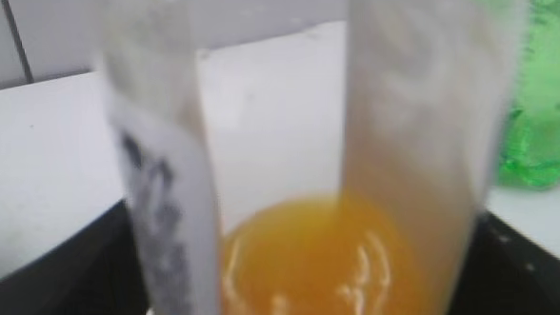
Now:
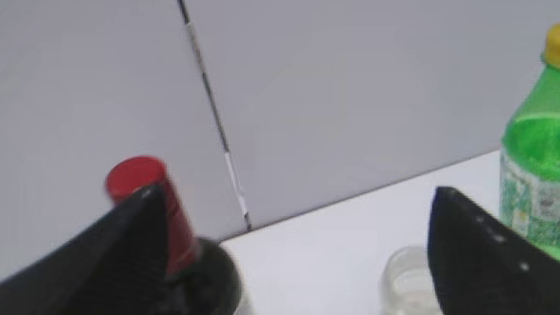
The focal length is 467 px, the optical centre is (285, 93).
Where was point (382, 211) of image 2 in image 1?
[265, 58]
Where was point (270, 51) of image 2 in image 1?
out of view
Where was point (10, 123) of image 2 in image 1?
out of view
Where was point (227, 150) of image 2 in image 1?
out of view
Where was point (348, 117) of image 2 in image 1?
out of view
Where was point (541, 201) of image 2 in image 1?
out of view
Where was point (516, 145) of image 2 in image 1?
out of view
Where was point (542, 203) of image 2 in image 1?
out of view
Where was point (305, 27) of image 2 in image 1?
out of view
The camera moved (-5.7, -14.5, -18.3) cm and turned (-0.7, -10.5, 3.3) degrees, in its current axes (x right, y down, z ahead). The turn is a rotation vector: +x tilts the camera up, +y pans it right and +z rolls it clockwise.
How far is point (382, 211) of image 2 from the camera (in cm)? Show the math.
In image 1: (265, 58)
Lens distortion: small
Corrected for the turn = (265, 58) rotated by (0.7, 10.5, -3.3) degrees = (349, 51)
Parallax in y = 51 - 211 = -160 px
Pixels from centre = 51 - 93 = -42 px
Depth = (focal length · move down - pixels from centre · move ahead) / parallax = (467 · (-14.5) - (-42) · (-18.3)) / (-160) = (-6771.5 - 768.6) / (-160) = -7540.1 / (-160) = 47.1 cm
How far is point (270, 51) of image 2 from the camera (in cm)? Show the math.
In image 1: out of view, so can't triangulate
Estimated depth ≈ 37.8 cm
